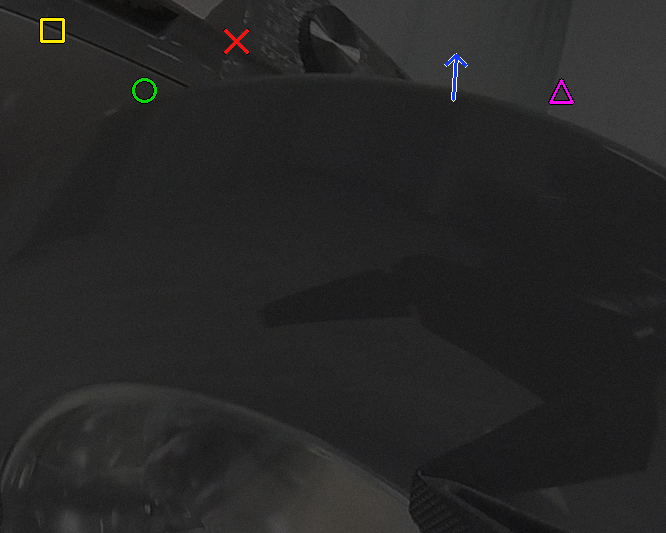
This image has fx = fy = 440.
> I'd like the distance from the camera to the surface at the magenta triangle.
~2.536 m
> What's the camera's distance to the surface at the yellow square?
~0.180 m
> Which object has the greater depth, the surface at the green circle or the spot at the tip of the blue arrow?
the spot at the tip of the blue arrow
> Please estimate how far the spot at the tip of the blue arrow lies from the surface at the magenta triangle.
~1.392 m
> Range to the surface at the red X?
~0.260 m
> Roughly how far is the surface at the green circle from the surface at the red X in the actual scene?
~0.071 m
